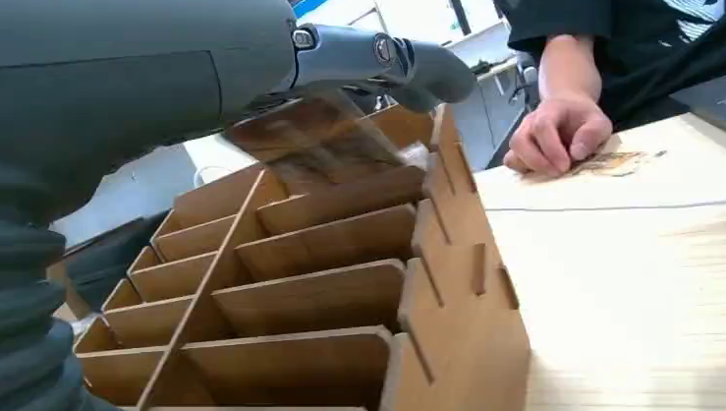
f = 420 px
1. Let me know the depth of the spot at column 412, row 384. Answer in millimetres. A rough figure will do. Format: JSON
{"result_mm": 103}
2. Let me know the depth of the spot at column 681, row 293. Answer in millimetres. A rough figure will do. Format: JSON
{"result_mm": 194}
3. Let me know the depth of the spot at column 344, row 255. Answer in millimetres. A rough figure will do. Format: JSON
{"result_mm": 162}
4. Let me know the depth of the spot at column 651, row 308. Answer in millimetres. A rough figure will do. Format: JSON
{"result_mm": 194}
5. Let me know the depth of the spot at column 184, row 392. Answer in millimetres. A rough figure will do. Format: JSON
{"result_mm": 149}
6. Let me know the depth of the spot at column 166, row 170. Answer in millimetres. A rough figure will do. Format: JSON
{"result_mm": 765}
